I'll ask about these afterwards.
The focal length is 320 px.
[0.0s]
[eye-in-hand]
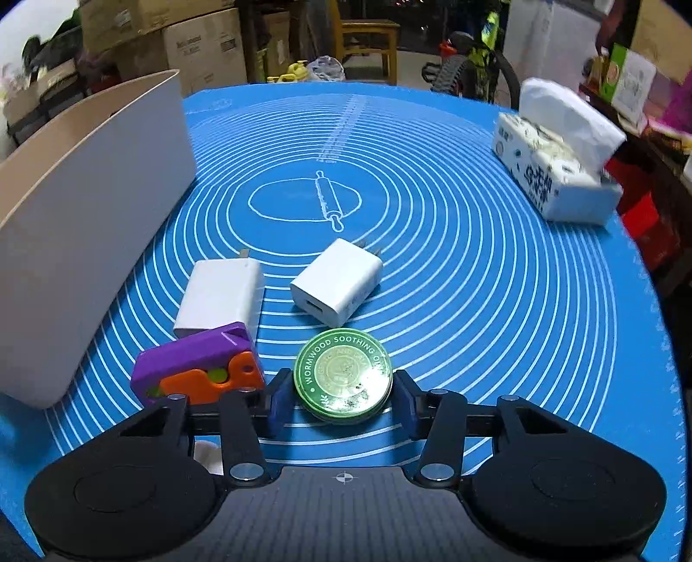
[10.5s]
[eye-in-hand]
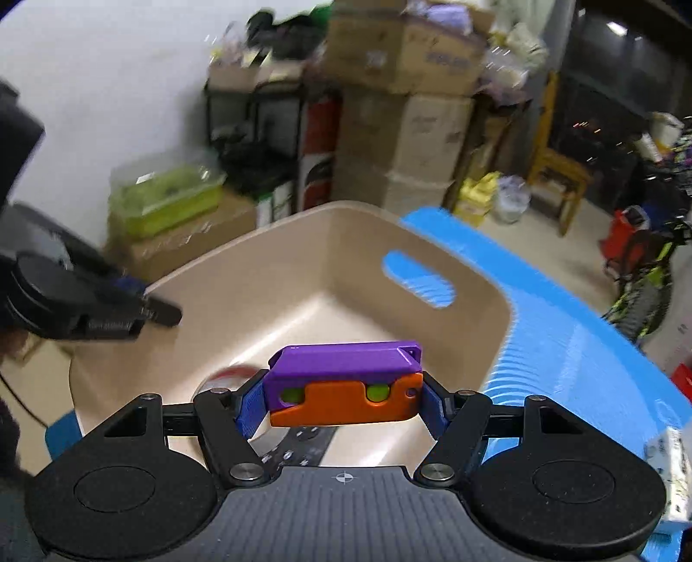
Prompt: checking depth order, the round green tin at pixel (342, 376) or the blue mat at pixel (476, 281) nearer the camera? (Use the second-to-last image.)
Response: round green tin

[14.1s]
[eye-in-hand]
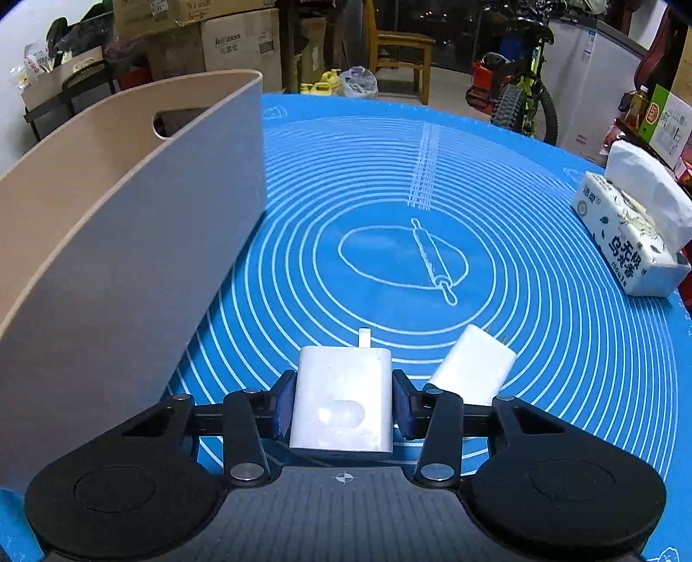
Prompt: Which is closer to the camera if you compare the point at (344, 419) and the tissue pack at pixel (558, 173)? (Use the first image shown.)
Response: point at (344, 419)

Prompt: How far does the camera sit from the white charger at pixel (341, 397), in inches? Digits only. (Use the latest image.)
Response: 4.8

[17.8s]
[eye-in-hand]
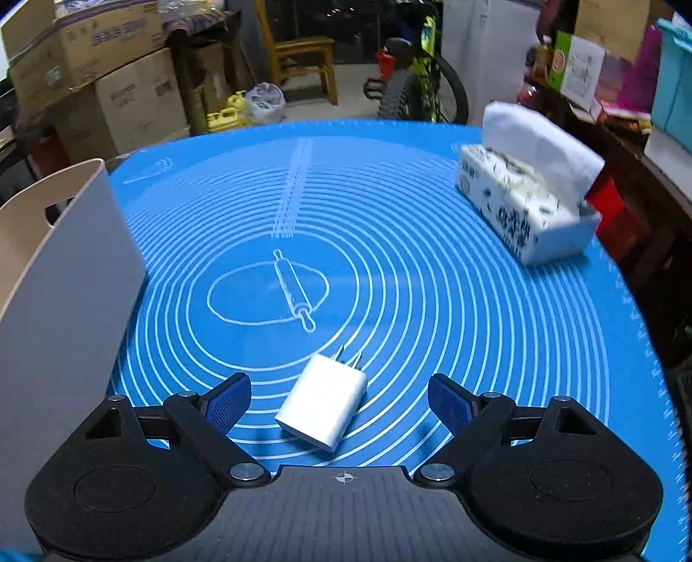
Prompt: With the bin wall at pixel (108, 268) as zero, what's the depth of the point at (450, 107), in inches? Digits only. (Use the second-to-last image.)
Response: 59.7

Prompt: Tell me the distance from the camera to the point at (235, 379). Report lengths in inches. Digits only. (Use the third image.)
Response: 6.7

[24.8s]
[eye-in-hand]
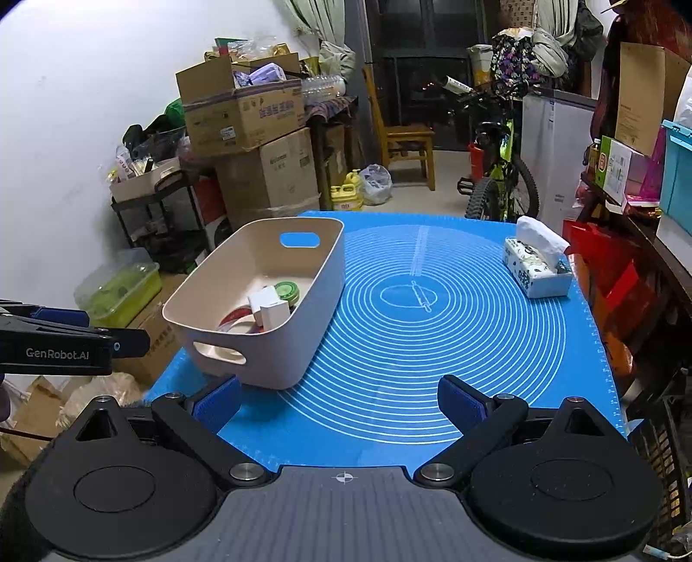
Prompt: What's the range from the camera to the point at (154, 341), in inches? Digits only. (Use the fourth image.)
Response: 8.4

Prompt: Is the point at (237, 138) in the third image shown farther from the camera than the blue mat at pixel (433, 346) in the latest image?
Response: no

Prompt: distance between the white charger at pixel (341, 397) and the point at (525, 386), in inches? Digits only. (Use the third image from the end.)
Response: 4.7

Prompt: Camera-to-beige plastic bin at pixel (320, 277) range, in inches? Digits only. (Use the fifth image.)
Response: 16.1

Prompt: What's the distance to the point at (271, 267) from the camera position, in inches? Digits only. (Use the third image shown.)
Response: 8.7

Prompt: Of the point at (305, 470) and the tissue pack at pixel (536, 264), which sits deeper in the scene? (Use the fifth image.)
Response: tissue pack at pixel (536, 264)

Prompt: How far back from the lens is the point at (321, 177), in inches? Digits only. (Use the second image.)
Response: 42.4

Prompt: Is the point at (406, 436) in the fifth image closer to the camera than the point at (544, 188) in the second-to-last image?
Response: no

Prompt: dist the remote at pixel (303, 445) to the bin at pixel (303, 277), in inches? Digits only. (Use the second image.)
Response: 6.7

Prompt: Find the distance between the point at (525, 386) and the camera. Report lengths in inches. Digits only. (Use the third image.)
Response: 6.6

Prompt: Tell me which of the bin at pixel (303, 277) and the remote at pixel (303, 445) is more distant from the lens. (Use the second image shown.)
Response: bin

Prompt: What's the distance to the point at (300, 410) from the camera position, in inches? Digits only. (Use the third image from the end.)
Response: 4.7

